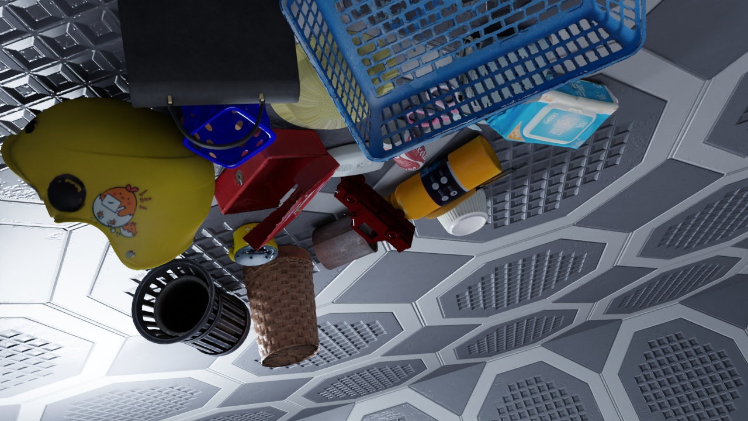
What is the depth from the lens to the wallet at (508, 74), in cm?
75.9
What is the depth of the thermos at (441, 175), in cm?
98.7
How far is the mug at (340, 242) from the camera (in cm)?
107.5
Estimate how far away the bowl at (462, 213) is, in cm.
111.9
